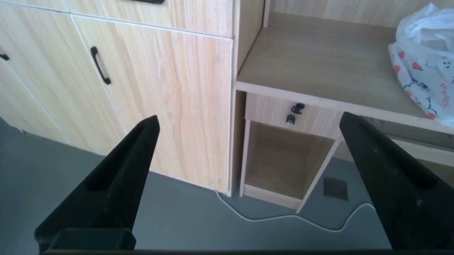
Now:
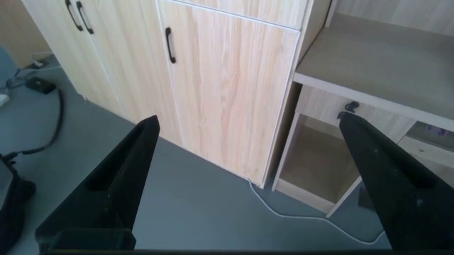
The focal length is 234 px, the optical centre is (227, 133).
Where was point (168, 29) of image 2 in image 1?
[94, 48]
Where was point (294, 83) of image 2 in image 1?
[237, 91]
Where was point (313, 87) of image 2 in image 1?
[257, 94]
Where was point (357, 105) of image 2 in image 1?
[302, 106]
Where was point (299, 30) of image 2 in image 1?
[231, 38]
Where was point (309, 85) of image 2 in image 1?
[253, 92]
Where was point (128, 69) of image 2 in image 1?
[61, 95]
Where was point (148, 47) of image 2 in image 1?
[77, 69]
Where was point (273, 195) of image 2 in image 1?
[242, 201]
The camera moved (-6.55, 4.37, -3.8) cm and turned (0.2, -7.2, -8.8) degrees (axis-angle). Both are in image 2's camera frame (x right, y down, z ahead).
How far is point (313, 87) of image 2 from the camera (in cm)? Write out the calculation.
Same point in image 1: (257, 94)
Lens distortion: small
Without the rotation = (257, 94) rotated by (-0.2, 7.2, 8.8) degrees = (293, 101)
Disparity in x = 293 − 313 = -20 px
Pixels from centre = 293 − 227 = 66 px
Depth = (focal length × move right − pixels from centre × move ahead) ÷ disparity = (234 × (-6.55) − 66 × (-3.8)) ÷ (-20) = (-1532.7 − (-250.8)) ÷ (-20) = -1281.9 ÷ (-20) = 64.1 cm
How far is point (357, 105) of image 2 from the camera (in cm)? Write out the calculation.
Same point in image 1: (302, 106)
Lens distortion: small
Without the rotation = (302, 106) rotated by (-0.2, 7.2, 8.8) degrees = (339, 120)
Disparity in x = 339 − 357 = -18 px
Pixels from centre = 339 − 227 = 112 px
Depth = (focal length × move right − pixels from centre × move ahead) ÷ disparity = (234 × (-6.55) − 112 × (-3.8)) ÷ (-18) = (-1532.7 − (-425.6)) ÷ (-18) = -1107.1 ÷ (-18) = 61.5 cm
